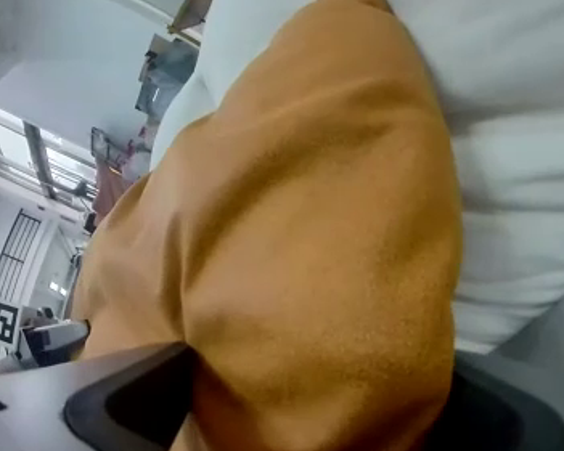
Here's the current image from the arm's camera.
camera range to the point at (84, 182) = 3.067 metres
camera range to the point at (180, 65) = 1.682 metres
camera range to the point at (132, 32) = 1.718 metres
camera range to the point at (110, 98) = 2.346 metres
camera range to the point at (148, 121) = 2.604 metres
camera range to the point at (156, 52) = 1.821 metres
